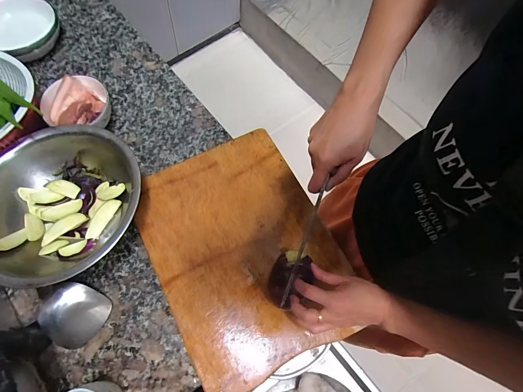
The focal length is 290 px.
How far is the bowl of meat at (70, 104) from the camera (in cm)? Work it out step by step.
Edge pixels: (39, 103), (110, 103)
Real span ~ 13.9 cm
Span in pixels = 110 - 39 = 71 px
Distance = focal length * real span / span in pixels = 290 * 13.9 / 71 = 56.8 cm
